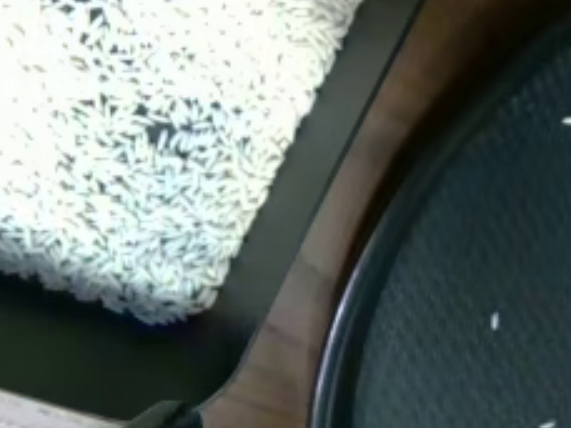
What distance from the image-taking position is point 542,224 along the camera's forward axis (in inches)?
10.03

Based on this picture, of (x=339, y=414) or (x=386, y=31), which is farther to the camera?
(x=339, y=414)

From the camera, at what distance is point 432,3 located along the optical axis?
235 mm

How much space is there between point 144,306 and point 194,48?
78 millimetres

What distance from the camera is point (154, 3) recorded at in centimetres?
23.1

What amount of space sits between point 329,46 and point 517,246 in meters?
0.09

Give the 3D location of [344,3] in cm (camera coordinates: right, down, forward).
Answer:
(1.7, -6.0, 23.1)

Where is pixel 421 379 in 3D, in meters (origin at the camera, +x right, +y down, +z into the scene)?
(0.045, 0.055, 0.272)

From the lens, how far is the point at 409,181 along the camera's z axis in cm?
24.1

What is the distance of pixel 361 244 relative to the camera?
0.25 meters

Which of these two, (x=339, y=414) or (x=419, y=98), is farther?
(x=339, y=414)

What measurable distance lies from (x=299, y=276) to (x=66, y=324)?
2.59 inches

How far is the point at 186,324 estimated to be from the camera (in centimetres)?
26.0

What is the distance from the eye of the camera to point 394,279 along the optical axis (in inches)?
10.21

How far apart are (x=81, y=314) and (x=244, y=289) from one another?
0.04m

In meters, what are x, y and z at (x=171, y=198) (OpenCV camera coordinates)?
(-0.031, -0.005, 0.250)

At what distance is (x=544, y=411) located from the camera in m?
0.28

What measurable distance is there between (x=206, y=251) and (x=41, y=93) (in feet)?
0.21

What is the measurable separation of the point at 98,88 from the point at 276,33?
0.05 meters

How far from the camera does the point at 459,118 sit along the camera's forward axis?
23.5cm
